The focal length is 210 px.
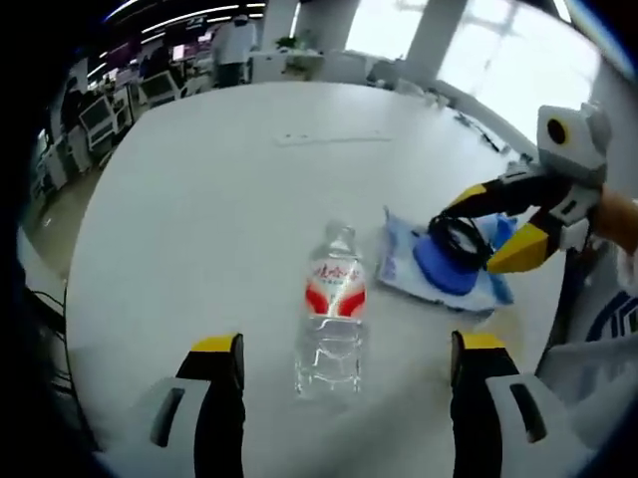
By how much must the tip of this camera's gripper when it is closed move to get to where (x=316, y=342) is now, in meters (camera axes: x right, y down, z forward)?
(-0.013, 0.017, 0.011)

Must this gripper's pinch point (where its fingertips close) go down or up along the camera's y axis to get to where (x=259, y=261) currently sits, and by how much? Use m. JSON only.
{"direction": "up", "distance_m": 0.033}

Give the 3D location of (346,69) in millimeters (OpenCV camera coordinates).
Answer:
(73, -1701, 1518)

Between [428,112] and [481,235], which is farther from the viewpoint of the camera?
[428,112]

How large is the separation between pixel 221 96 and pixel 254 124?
0.354 meters

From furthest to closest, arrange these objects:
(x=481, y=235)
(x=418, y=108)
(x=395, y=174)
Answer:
(x=418, y=108) → (x=395, y=174) → (x=481, y=235)

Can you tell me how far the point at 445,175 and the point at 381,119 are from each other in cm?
27.6

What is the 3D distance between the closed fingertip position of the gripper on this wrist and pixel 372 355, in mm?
88

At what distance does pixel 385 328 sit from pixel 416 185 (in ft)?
0.891

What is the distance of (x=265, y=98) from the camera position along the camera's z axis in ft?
1.706

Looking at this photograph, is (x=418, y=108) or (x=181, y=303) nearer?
(x=181, y=303)

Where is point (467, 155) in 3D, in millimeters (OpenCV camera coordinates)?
(428, -298, 567)

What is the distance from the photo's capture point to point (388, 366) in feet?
0.582

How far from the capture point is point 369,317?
20.5 centimetres

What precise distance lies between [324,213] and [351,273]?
0.128 m

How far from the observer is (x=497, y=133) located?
5.209 ft

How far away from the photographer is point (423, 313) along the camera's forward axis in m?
0.218

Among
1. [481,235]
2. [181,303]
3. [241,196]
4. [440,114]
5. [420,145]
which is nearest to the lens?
[181,303]

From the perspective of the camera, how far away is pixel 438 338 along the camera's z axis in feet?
0.666

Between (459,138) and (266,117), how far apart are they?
715 mm

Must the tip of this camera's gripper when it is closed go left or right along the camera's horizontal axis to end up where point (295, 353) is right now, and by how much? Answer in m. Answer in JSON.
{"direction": "left", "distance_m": 0.036}

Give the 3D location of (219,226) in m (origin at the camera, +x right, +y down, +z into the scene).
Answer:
(-0.147, -0.023, 0.230)

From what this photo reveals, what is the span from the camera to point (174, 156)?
29.3cm

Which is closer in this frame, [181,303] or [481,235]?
[181,303]

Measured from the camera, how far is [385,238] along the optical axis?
0.786 ft

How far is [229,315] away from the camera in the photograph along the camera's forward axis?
176 mm

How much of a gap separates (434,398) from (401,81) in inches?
90.28
